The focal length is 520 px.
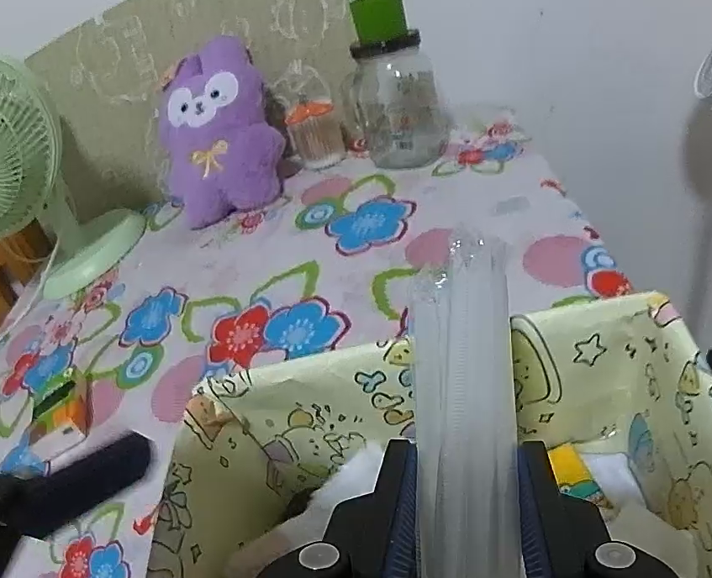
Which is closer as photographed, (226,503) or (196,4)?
(226,503)

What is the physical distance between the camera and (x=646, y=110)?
617 millimetres

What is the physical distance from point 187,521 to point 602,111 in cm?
68.6

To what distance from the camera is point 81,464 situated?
14.0 centimetres

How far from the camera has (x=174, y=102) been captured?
0.552 m

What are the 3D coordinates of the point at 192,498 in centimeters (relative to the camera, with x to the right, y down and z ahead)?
(-6.3, 7.4, 17.3)

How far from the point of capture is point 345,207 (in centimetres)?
50.4

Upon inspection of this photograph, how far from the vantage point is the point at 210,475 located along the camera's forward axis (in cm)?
18.8

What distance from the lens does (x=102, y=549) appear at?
0.892ft

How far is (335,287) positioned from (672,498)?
0.292 meters

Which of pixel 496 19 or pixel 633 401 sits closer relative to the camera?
pixel 633 401

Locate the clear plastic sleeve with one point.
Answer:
(464,389)

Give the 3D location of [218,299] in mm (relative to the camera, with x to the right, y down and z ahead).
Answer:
(-120, 8, 443)

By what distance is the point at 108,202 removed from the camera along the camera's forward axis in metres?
0.707

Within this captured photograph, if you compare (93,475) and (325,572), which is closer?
(325,572)

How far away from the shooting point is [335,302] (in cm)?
38.8

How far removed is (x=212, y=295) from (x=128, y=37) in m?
0.392

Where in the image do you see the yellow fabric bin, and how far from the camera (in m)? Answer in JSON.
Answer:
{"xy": [636, 355], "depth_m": 0.182}

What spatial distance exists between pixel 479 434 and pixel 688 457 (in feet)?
0.282
